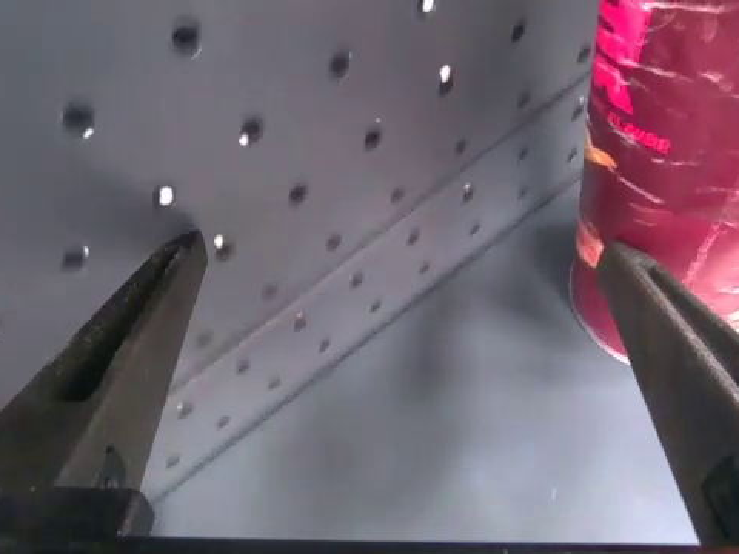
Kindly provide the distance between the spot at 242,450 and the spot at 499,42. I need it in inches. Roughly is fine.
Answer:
Close to 7 in.
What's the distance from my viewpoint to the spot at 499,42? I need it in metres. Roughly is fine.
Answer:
Its depth is about 0.14 m.
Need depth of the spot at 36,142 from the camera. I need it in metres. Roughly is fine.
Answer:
It's roughly 0.09 m from the lens.
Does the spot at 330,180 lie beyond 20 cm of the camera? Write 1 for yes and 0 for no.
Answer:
0
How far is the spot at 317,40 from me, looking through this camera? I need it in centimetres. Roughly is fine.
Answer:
11 cm or so.
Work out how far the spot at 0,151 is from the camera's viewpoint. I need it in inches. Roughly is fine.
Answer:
That's 3 in.
